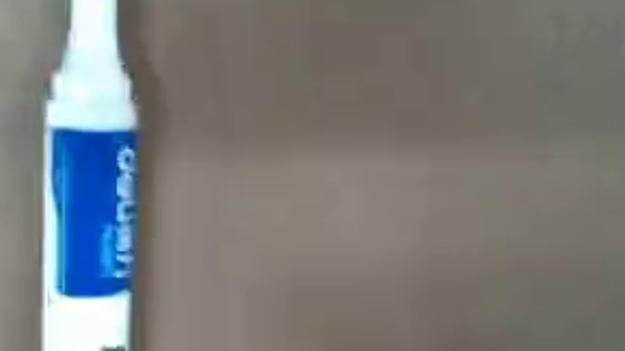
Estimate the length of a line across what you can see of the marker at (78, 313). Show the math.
True size ≈ 1.5 cm
Endpoints: (43, 313), (131, 314)
Size in the image = √((131 - 43)² + (314 - 313)²) = 88 px
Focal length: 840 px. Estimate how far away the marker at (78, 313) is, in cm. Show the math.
Depth = focal length × true size / size in the image = 840 × 1.5 / 88 = 14.3 cm
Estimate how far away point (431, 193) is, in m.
0.153
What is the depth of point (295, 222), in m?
0.153
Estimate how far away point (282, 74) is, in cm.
14.7
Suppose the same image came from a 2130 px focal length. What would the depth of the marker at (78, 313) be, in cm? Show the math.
Depth = focal length × true size / size in the image = 2130 × 1.5 / 88 = 36.3 cm
